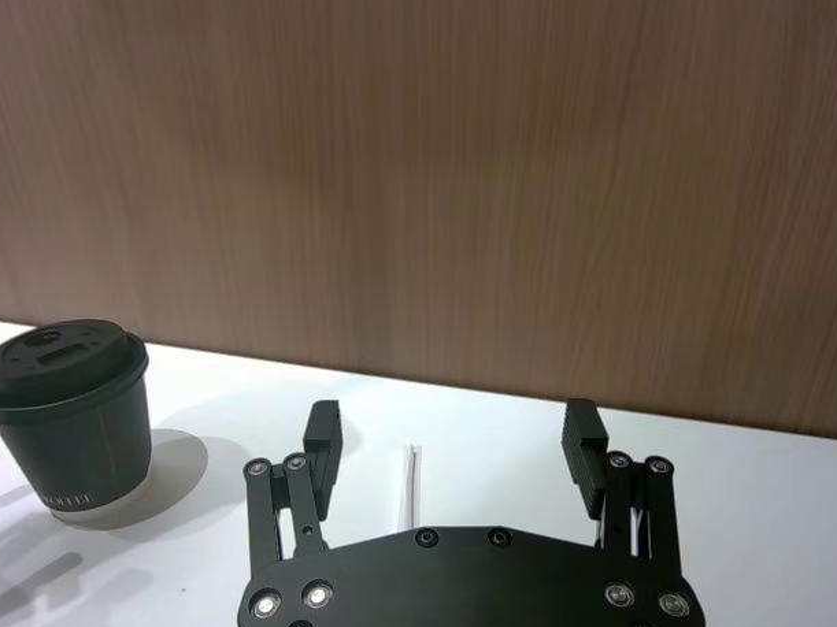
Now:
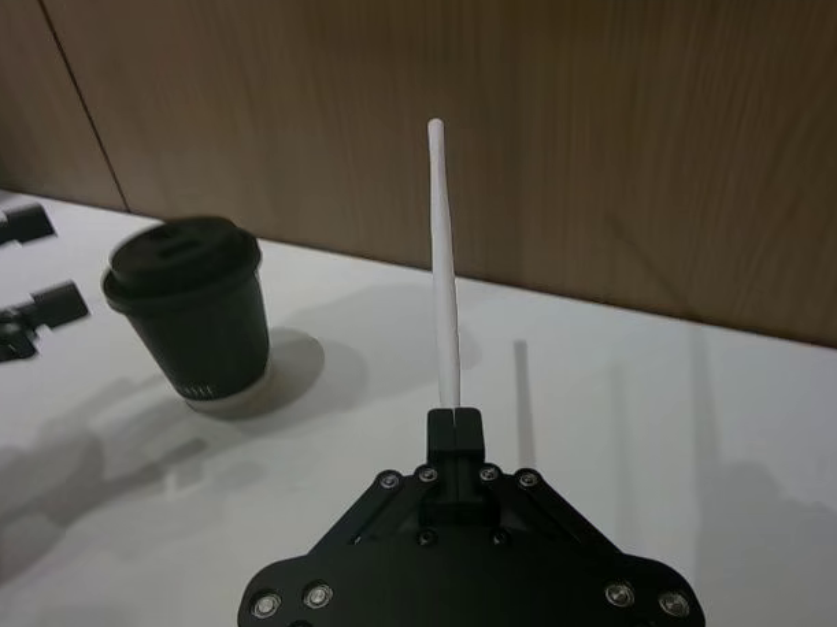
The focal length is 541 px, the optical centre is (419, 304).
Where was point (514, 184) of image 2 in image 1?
[382, 285]
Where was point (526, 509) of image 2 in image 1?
on the gripper
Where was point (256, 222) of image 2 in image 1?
[125, 323]
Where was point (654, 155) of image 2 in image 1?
[494, 262]
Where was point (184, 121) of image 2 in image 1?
[48, 223]
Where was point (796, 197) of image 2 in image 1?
[599, 295]
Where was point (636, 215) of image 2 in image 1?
[484, 310]
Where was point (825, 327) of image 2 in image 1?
[632, 395]
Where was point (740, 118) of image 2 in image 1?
[553, 235]
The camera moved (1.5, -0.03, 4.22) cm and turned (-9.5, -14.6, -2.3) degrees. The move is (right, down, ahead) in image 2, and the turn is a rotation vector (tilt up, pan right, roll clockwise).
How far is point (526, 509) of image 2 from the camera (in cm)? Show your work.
In image 1: it moves with the camera, so can't triangulate
Depth by eye ≈ 13.6 cm
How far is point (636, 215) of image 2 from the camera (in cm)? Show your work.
In image 1: (484, 310)
Lens distortion: small
With the camera's turn undone = (484, 310) rotated by (9.5, 14.6, 2.3) degrees = (635, 222)
Disparity in y = 222 - 215 = 7 px, too small to triangulate
Depth by eye ≈ 35.2 cm
